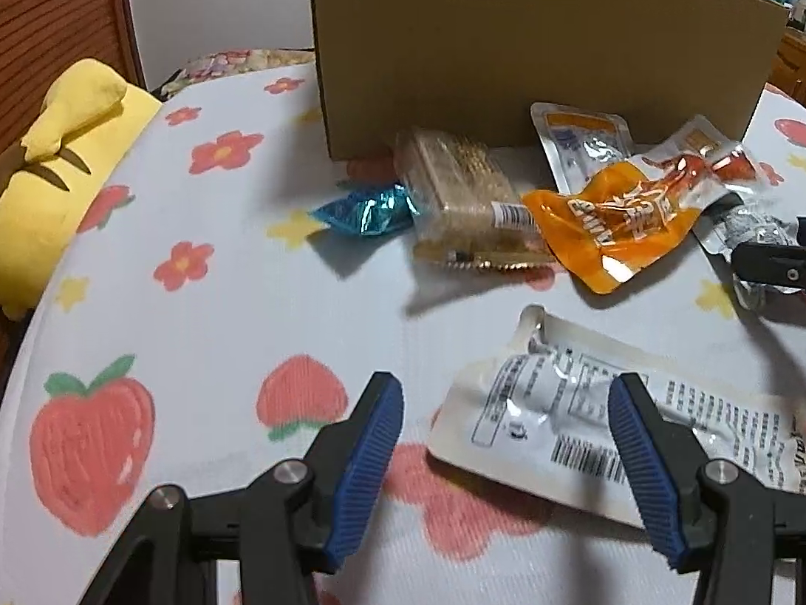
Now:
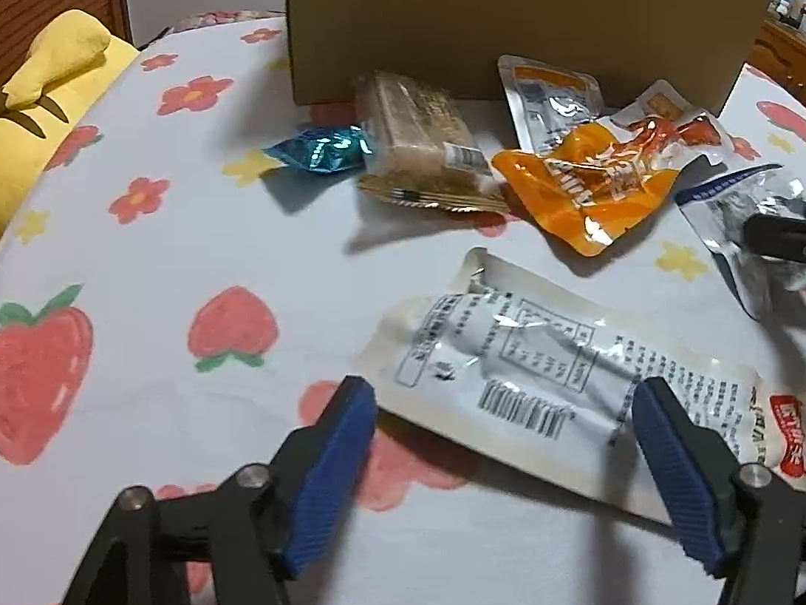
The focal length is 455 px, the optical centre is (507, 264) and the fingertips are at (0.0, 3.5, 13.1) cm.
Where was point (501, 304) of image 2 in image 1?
[564, 363]
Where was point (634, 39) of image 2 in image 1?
[657, 76]
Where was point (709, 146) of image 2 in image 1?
[742, 182]
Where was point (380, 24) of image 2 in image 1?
[411, 80]
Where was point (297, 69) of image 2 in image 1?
[331, 128]
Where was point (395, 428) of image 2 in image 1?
[472, 483]
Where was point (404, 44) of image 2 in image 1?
[434, 93]
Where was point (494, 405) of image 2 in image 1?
[565, 458]
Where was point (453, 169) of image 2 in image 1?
[503, 228]
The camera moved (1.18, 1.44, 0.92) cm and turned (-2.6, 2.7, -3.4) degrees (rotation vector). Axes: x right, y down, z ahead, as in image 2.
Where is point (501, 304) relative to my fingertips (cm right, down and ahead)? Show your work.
Match in image 1: (564, 363)
Lens distortion: small
Corrected for the turn = (564, 363) rotated by (2.6, -2.7, 3.4) degrees = (537, 344)
Disparity in y = 344 − 304 = 40 px
Pixels from centre = 344 − 264 = 80 px
Depth = (focal length × move down − pixels from centre × move ahead) / disparity = (455 × 1.44 − 80 × 0.92) / 40 = (655.2 − 73.6) / 40 = 581.6 / 40 = 14.5 cm
Right of the camera = (x − centre x) × depth / focal length = (501 − 507) × 14.5 / 455 = -0.2 cm
Down from the camera = (y − centre y) × depth / focal length = (304 − 264) × 14.5 / 455 = 1.3 cm
From the fingertips = (right, down, depth) − fingertips = (-0.2, 1.3, 14.5) − (0.0, 3.5, 13.1) = (-0.2, -2.2, 1.4) cm
Would the fingertips close on that exact spot? no
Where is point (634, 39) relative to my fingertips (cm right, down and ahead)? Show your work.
Match in image 1: (657, 76)
Lens distortion: too large to triangulate
Estimated depth ≈ 24.9 cm
Right of the camera ≈ 7.9 cm
Down from the camera ≈ -13.9 cm
From the fingertips = (right, down, depth) − fingertips = (7.9, -13.9, 24.9) − (0.0, 3.5, 13.1) = (7.9, -17.4, 11.8) cm
Would the fingertips close on that exact spot? no
